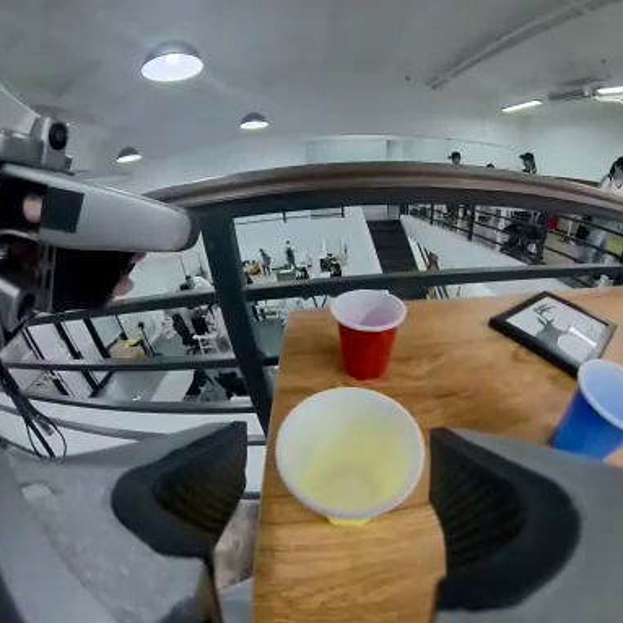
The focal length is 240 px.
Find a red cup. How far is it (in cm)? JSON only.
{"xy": [366, 332], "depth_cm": 21.7}
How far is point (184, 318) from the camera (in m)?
4.660
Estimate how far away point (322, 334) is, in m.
0.340
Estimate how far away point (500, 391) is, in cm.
22.6
